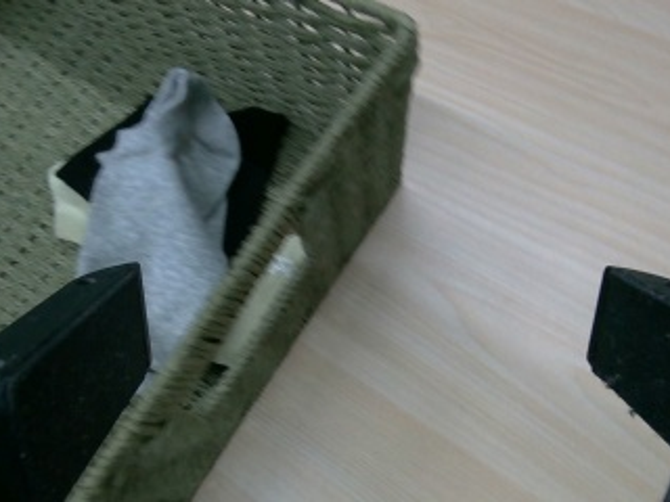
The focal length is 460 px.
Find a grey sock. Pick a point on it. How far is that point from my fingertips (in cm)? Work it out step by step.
Where the fingertips would meet: pixel (363, 277), depth: about 11.2 cm
Grey sock: pixel (158, 210), depth: about 22.9 cm
Ahead = object depth - fingertip depth = 22.9 - 11.2 = 11.7 cm
Right of the fingertips: about -9.4 cm
Down from the fingertips: about -2.7 cm
Distance = sqrt(ahead^2 + right^2 + down^2) = sqrt(11.7^2 + (-9.4)^2 + (-2.7)^2) = 15.2 cm
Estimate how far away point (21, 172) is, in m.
0.317
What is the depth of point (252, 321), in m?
0.238
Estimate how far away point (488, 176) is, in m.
0.279
